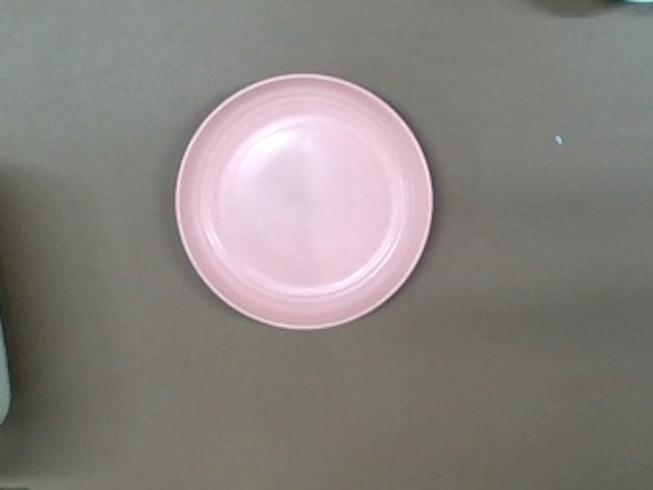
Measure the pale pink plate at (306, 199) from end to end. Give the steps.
True size ≈ 19.9 cm
Edges: (175, 202), (432, 202)
Size in the image = 432 - 175 = 257 px
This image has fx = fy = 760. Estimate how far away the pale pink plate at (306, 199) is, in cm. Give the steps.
Depth = focal length × true size / size in the image = 760 × 19.9 / 257 = 58.8 cm
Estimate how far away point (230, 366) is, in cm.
62.9
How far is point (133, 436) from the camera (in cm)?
64.4
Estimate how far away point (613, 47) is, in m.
0.569
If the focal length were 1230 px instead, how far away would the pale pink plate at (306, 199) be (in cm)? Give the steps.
Depth = focal length × true size / size in the image = 1230 × 19.9 / 257 = 95.2 cm
